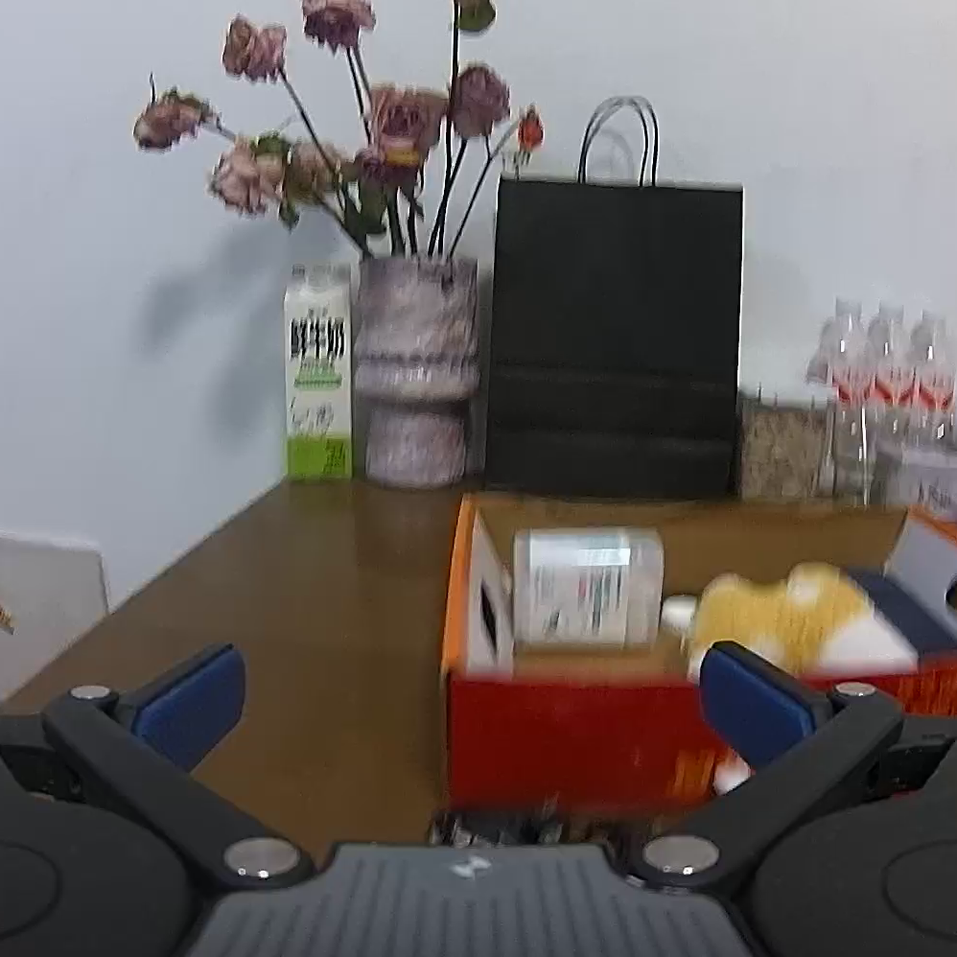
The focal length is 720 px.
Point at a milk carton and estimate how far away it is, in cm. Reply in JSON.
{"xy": [316, 303], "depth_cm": 74.6}
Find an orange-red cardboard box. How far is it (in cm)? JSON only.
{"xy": [583, 732], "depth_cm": 25.1}
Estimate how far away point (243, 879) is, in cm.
5.6
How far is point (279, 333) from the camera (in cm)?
85.8
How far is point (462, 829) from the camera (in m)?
0.243
